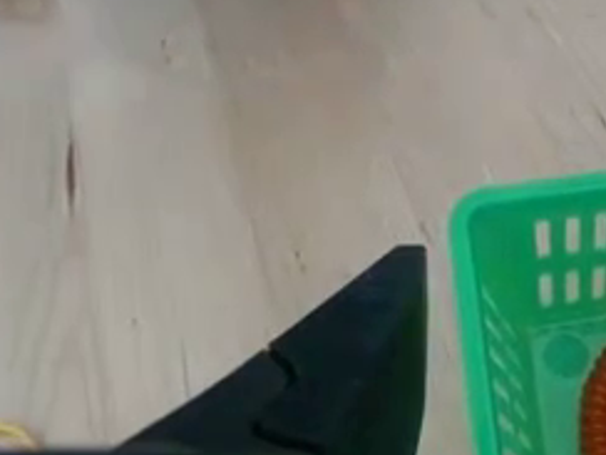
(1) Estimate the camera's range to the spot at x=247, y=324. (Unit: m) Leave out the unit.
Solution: 0.243
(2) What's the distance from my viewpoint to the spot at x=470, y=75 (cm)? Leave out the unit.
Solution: 25.8
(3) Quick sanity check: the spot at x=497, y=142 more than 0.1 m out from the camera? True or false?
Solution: true
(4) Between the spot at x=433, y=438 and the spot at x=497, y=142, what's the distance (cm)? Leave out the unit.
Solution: 9.0
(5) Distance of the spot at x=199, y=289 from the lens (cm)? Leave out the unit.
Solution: 25.1
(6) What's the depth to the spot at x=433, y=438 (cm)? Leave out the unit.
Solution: 21.6
